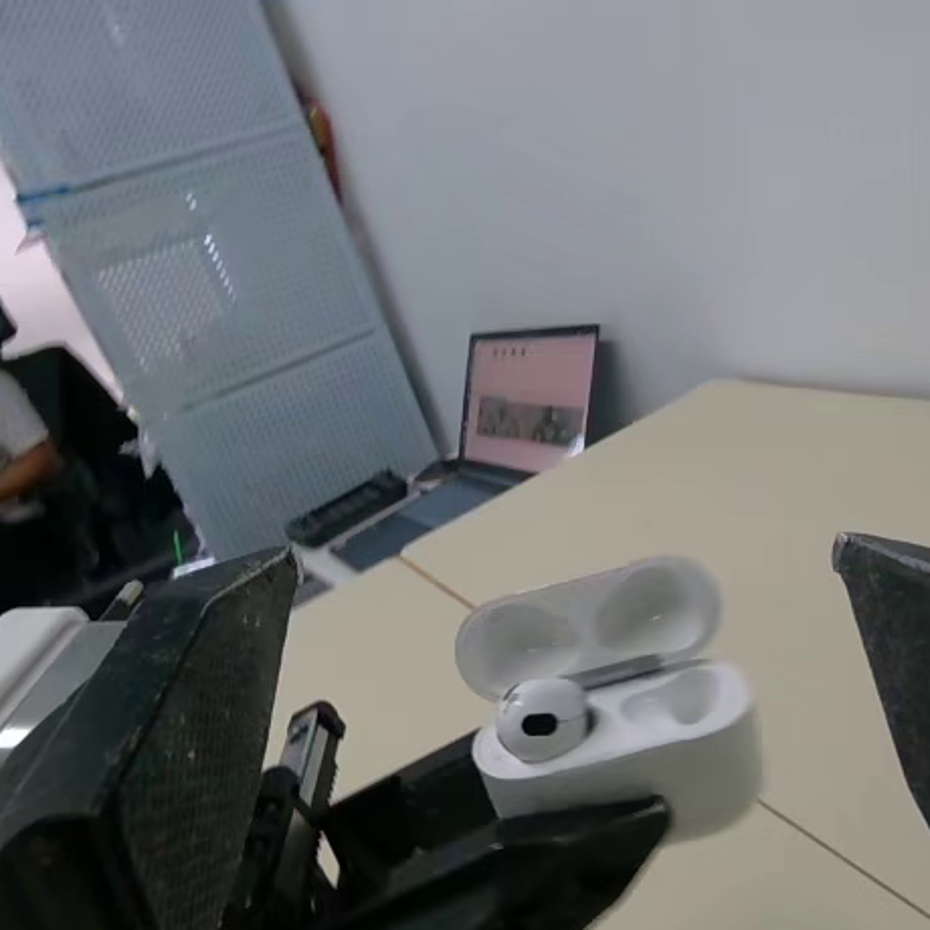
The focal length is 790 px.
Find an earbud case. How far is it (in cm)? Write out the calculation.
Pixel: (621, 631)
Opposite edges: (574, 581), (631, 798)
Size in pixels = √((631 - 574)² + (798 - 581)²) = 224 px
True size ≈ 3.9 cm
Depth = focal length · true size / size in pixels = 790 · 3.9 / 224 = 13.8 cm
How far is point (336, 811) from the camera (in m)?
0.181
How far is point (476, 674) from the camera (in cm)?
15.5
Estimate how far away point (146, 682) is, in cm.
6.7
